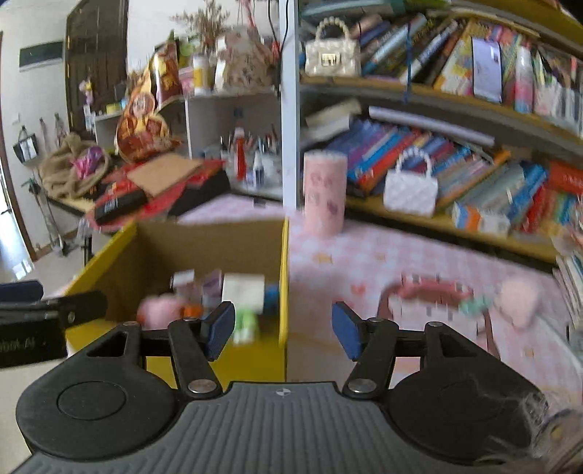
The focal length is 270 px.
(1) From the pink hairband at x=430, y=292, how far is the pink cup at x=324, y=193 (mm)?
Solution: 270
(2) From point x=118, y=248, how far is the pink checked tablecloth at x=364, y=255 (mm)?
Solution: 423
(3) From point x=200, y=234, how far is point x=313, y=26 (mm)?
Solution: 564
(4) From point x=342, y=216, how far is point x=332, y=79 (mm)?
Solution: 310
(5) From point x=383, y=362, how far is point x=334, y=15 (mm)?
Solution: 680
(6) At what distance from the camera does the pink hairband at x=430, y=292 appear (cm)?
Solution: 40.4
